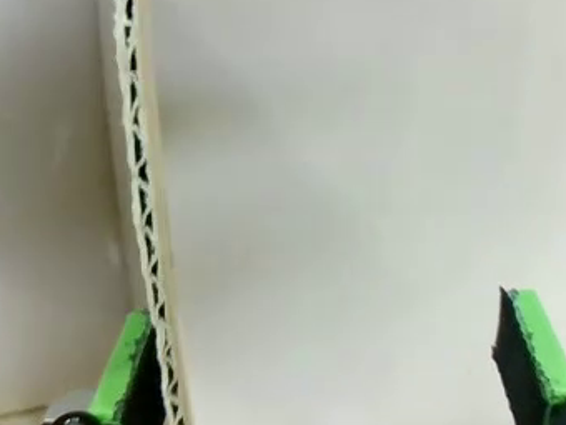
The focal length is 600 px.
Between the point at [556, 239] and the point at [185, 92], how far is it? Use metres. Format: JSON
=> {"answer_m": 0.299}
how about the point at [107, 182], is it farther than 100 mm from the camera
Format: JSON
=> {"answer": true}
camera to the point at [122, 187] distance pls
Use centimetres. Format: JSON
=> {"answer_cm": 28.6}
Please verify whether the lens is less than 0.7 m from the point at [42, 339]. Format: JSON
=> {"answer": true}
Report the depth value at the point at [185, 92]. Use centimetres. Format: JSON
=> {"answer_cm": 28.9}
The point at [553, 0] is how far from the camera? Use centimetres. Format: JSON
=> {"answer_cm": 35.7}
